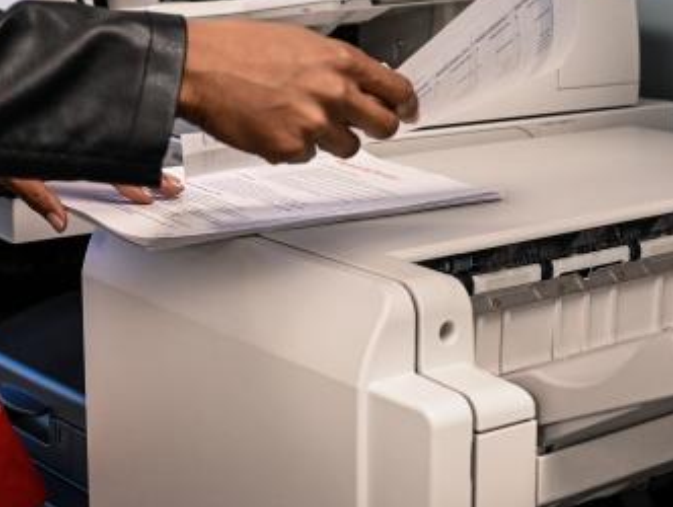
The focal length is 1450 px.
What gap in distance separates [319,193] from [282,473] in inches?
9.3

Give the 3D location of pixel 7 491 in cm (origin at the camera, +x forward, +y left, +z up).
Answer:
(110, 24, -18)

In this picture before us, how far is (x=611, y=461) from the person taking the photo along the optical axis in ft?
2.87

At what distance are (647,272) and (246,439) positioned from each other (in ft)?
1.12

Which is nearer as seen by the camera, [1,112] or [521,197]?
[1,112]

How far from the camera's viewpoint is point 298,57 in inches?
28.7

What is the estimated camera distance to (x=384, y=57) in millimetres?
1476

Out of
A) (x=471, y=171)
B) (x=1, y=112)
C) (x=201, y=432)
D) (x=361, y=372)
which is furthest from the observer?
(x=471, y=171)

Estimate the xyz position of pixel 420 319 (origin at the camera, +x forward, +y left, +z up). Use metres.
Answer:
(0.86, -0.05, -0.04)

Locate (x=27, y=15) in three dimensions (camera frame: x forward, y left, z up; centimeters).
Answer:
(67, 14, 11)

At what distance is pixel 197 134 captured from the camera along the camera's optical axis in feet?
3.85

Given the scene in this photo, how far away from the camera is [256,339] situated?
929 mm

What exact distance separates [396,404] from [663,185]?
0.40 m

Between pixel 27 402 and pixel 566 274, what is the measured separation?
523 mm

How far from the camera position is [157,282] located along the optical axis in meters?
1.02

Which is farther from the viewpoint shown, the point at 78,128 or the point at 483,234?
the point at 483,234

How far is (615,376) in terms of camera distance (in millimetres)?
816

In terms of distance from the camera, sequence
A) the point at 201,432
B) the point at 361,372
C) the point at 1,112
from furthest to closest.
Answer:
the point at 201,432
the point at 361,372
the point at 1,112

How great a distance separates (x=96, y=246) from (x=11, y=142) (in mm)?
425

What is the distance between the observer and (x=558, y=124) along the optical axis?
1363 millimetres

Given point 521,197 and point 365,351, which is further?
point 521,197

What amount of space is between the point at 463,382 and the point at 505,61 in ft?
0.68

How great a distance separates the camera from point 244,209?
3.37ft
